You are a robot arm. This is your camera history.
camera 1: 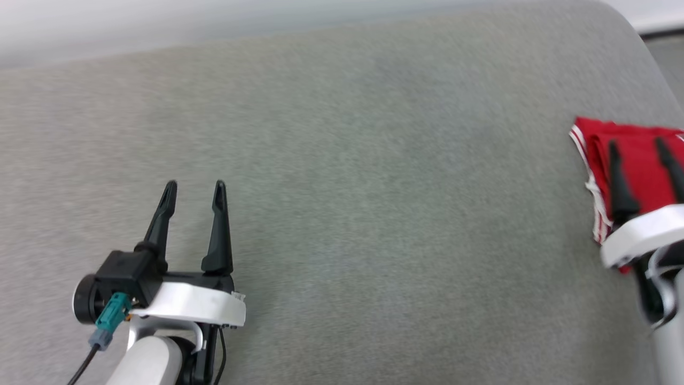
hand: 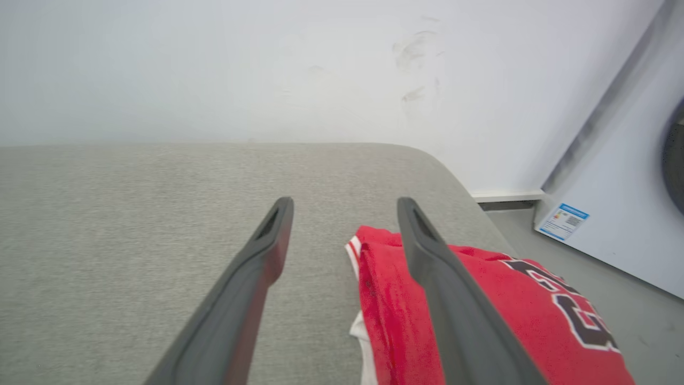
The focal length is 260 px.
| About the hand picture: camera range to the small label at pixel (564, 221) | 72.5 centimetres |
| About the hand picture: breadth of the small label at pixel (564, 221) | 10.7 centimetres |
